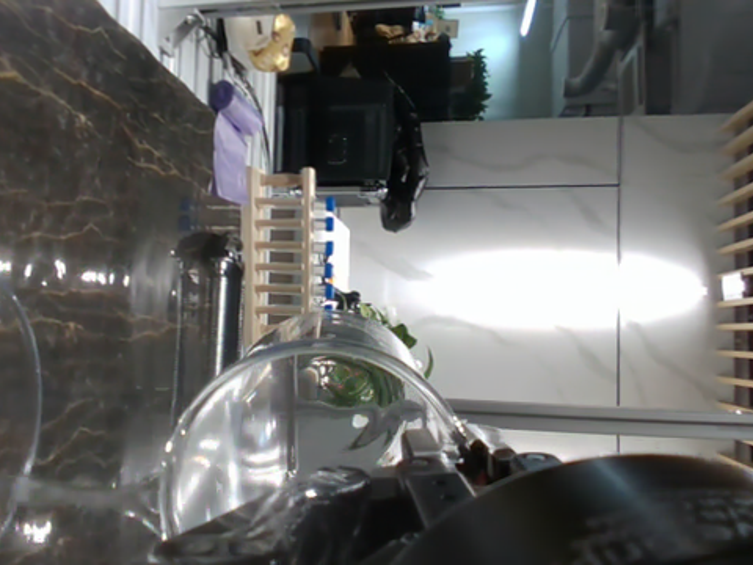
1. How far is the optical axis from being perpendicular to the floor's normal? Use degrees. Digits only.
6
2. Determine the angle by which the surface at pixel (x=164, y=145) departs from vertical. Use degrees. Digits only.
90
